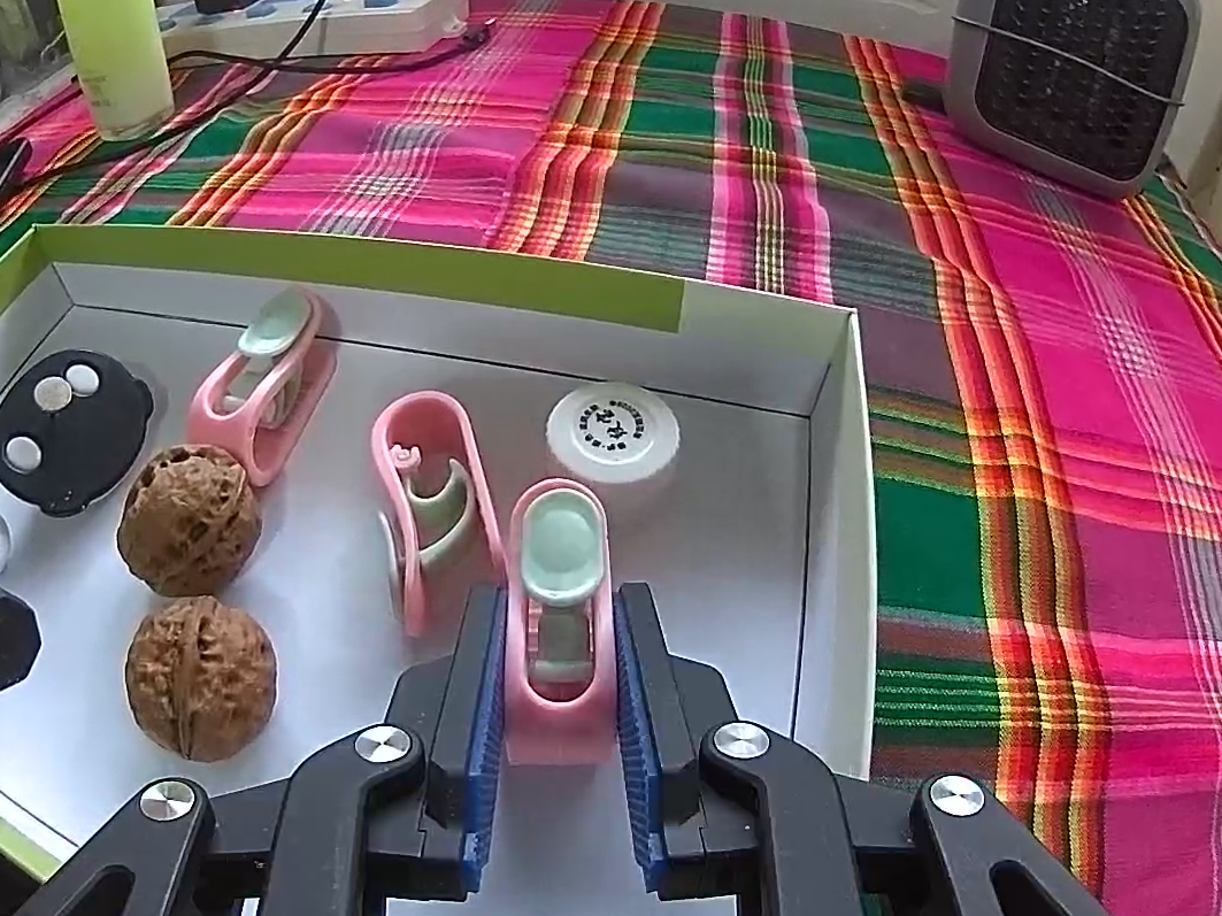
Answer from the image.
Prompt: How much jaw opening does the small round white cap at pixel (615,431) require?
Response: The small round white cap at pixel (615,431) has a width of 27 millimeters.

Prompt: Out of the pink-and-green plaid cloth at pixel (1131,393) and the small round white cap at pixel (615,431), which is closer in?
Response: Looking at the pink-and-green plaid cloth at pixel (1131,393) and the small round white cap at pixel (615,431), what sits nearer the lens is the small round white cap.

